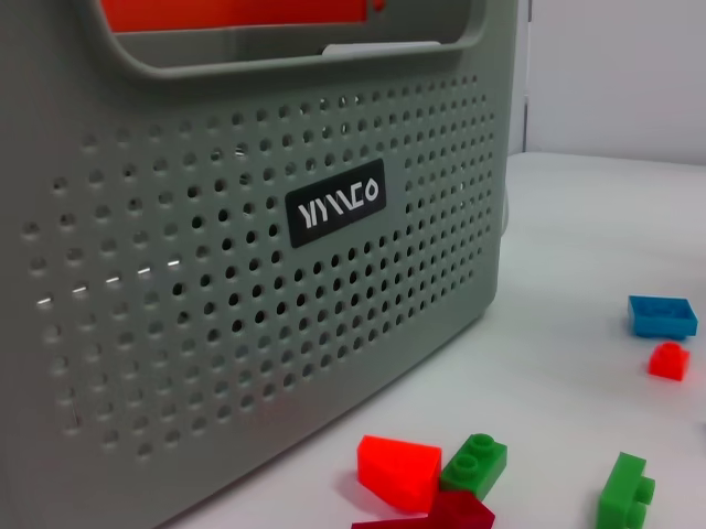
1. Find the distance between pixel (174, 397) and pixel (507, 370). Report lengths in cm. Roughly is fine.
Roughly 18 centimetres.
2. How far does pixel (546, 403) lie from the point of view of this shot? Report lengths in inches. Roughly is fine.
Roughly 12 inches from the viewpoint.
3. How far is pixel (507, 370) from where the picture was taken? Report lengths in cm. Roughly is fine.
Approximately 35 centimetres.
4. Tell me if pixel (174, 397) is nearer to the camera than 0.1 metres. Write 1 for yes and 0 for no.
0
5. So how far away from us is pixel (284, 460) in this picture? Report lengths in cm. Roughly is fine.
The camera is 28 centimetres from pixel (284, 460).
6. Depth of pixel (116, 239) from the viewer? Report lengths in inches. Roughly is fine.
Looks like 8 inches.
